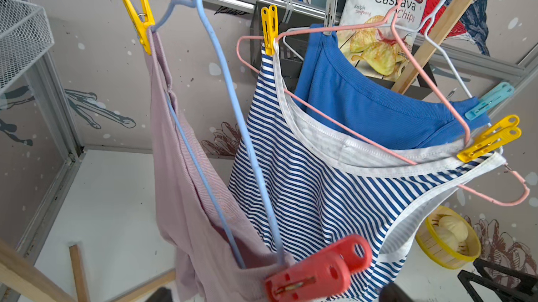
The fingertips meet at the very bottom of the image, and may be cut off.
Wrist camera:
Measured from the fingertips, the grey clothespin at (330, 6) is 37.7 centimetres away.
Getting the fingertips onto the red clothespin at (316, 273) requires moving 1.7 centimetres to the right, 1.2 centimetres up and 0.0 centimetres forward.
